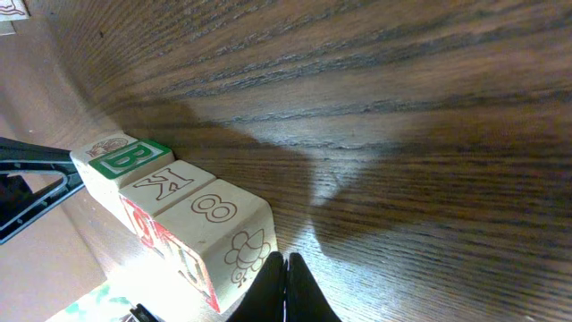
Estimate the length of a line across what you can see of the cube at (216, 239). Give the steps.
Actual span ≈ 3.7 cm
Edge pixels: (180, 273), (261, 199)
Apparent span = √((261 - 180)² + (273 - 199)²) = 110 px
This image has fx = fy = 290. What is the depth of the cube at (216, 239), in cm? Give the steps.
Distance from the camera = focal length × actual span / apparent span = 290 × 3.7 / 110 = 9.8 cm
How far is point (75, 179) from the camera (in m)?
0.17
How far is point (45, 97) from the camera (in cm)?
28.1
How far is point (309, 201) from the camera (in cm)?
9.0
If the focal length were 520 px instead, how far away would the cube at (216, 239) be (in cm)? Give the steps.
Distance from the camera = focal length × actual span / apparent span = 520 × 3.7 / 110 = 17.5 cm
